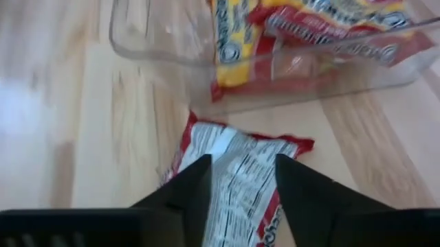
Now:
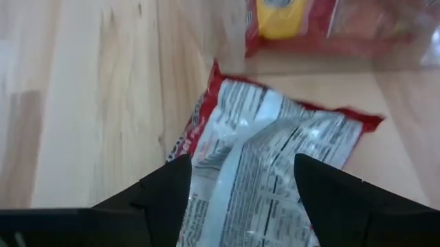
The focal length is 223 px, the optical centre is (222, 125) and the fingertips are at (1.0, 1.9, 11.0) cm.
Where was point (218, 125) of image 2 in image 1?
[190, 157]
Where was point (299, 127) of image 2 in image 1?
[249, 153]
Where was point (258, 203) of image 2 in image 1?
[219, 213]
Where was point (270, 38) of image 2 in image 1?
[229, 86]
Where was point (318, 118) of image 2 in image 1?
[264, 145]
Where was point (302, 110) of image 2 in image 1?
[251, 141]
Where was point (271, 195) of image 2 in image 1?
[228, 207]
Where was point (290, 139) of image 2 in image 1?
[243, 164]
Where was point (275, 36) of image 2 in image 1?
[233, 84]
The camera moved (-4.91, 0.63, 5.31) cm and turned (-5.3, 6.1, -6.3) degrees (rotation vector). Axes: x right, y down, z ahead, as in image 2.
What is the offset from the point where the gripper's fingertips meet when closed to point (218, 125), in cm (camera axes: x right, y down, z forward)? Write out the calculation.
Same point in image 1: (190, 157)
Lens distortion: small
Without the rotation = (190, 157) rotated by (5.3, -6.1, 6.3) degrees = (163, 132)
Shift in x = 163 − 218 = -55 px
Pixels from centre = 163 − 222 = -59 px
Depth = (focal length × move right − pixels from centre × move ahead) ÷ shift = (223 × (-4.91) − (-59) × 5.31) ÷ (-55) = (-1094.93 − (-313.29)) ÷ (-55) = -781.64 ÷ (-55) = 14.2 cm
Right of the camera = (x − centre x) × depth ÷ focal length = (218 − 222) × 14.2 ÷ 223 = -0.3 cm
Down from the camera = (y − centre y) × depth ÷ focal length = (125 − 125) × 14.2 ÷ 223 = 0.0 cm
Offset = (right, down, depth) − fingertips = (-0.3, 0.0, 14.2) − (1.0, 1.9, 11.0) = (-1.3, -1.9, 3.2) cm
If I closed now, would that point be between the fingertips? no
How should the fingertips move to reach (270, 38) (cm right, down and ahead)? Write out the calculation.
Same point in image 1: (229, 86)
Lens distortion: small
Without the rotation = (229, 86) rotated by (5.3, -6.1, 6.3) degrees = (211, 64)
Shift in x = 211 − 270 = -59 px
Pixels from centre = 211 − 222 = -11 px
Depth = (focal length × move right − pixels from centre × move ahead) ÷ shift = (223 × (-4.91) − (-11) × 5.31) ÷ (-59) = (-1094.93 − (-58.41)) ÷ (-59) = -1036.52 ÷ (-59) = 17.6 cm
Right of the camera = (x − centre x) × depth ÷ focal length = (270 − 222) × 17.6 ÷ 223 = 3.8 cm
Down from the camera = (y − centre y) × depth ÷ focal length = (38 − 125) × 17.6 ÷ 223 = -6.9 cm
Offset = (right, down, depth) − fingertips = (3.8, -6.9, 17.6) − (1.0, 1.9, 11.0) = (2.8, -8.8, 6.6) cm
If I closed now, would that point be between the fingertips? no
